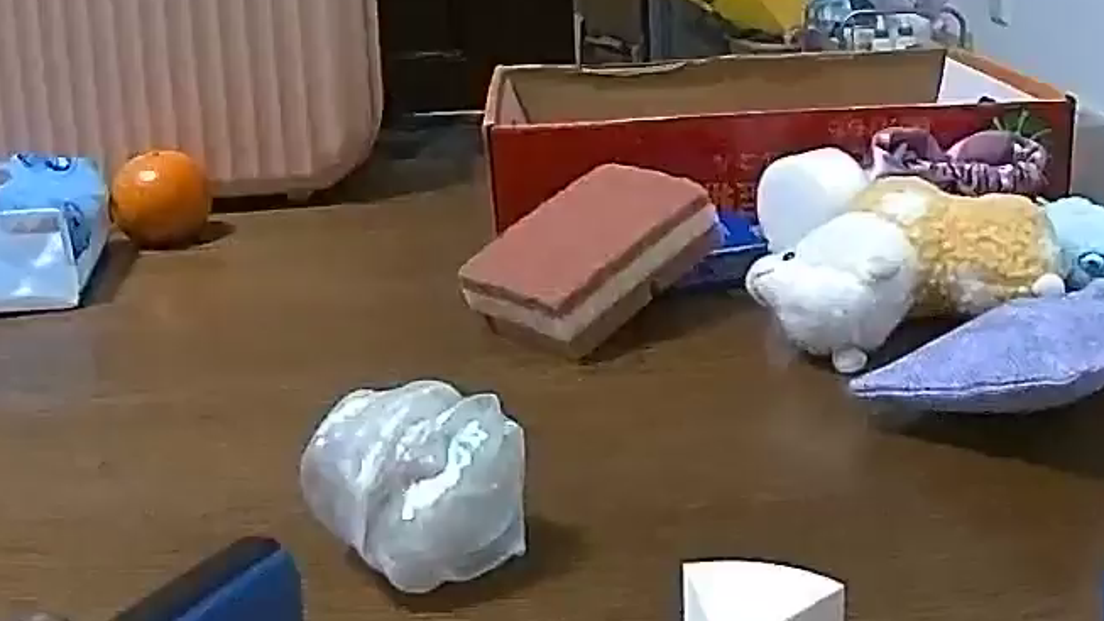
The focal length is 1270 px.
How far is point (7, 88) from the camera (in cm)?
74.1
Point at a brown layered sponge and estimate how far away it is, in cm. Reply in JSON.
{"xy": [592, 256], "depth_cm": 53.7}
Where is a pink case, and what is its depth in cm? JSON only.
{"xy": [158, 7], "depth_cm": 74.5}
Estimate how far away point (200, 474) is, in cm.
43.0
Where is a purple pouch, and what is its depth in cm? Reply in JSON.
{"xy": [1028, 357], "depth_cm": 41.8}
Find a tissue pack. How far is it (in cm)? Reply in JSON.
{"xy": [14, 236], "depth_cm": 58.9}
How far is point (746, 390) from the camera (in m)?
0.495
